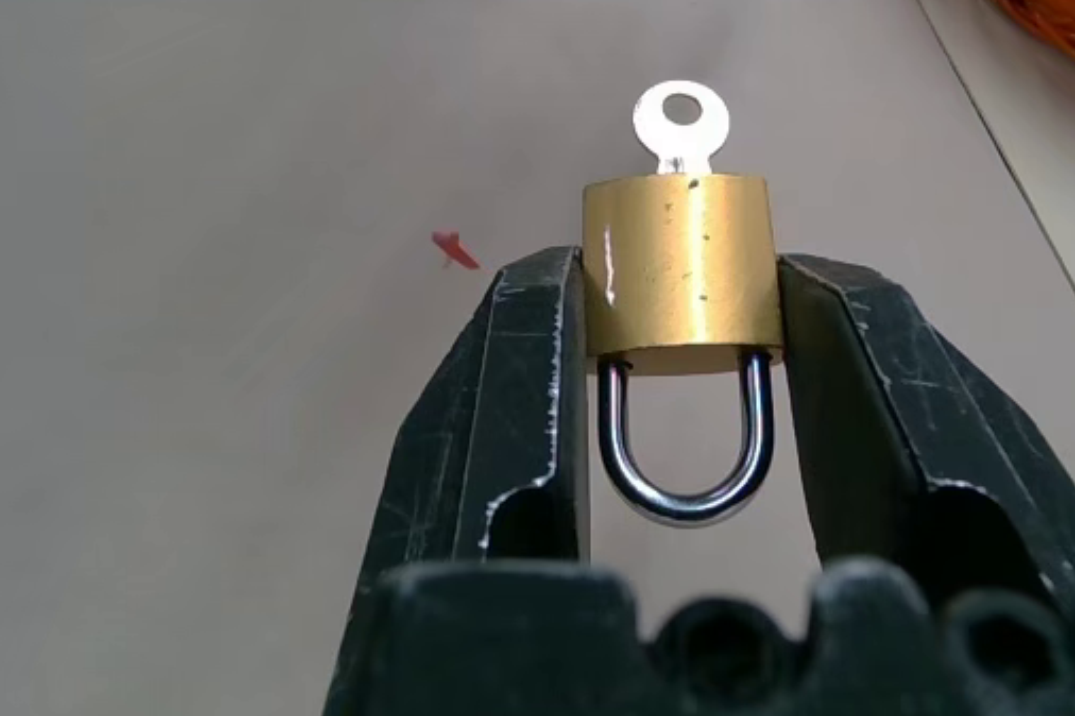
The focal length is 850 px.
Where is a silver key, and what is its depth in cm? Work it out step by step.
Position in the image: (678, 124)
Edges: (634, 127), (729, 127)
Size in pixels = 729 − 634 = 95 px
Actual size ≈ 1.3 cm
Depth = focal length × actual size ÷ size in pixels = 850 × 1.3 ÷ 95 = 11.6 cm
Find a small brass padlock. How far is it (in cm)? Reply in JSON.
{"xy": [683, 273], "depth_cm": 9.9}
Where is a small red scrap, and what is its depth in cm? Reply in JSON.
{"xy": [455, 247], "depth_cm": 23.6}
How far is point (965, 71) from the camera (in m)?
0.36
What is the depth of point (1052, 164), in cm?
34.0
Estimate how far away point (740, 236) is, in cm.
10.3
